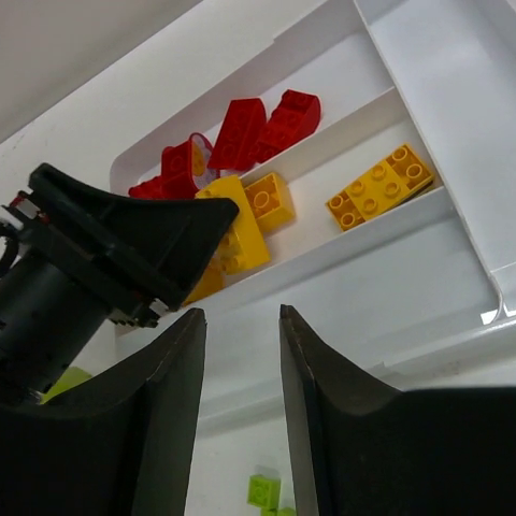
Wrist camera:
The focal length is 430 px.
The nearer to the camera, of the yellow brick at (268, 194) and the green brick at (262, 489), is the green brick.
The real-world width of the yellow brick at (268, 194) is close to 2.9 cm.
